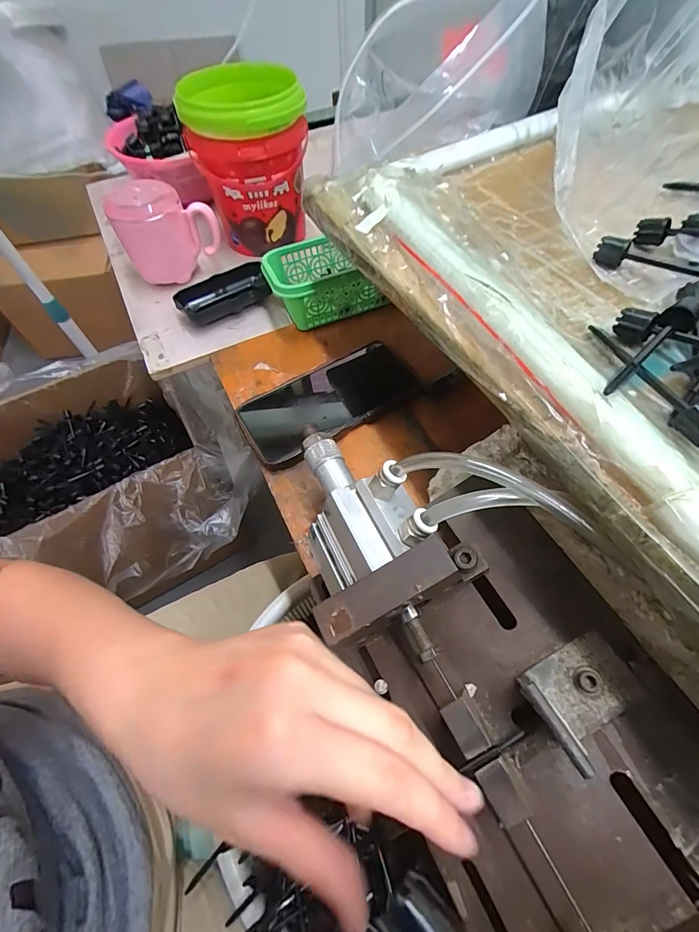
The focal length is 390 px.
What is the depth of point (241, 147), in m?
0.402
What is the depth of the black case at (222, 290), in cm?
44.6
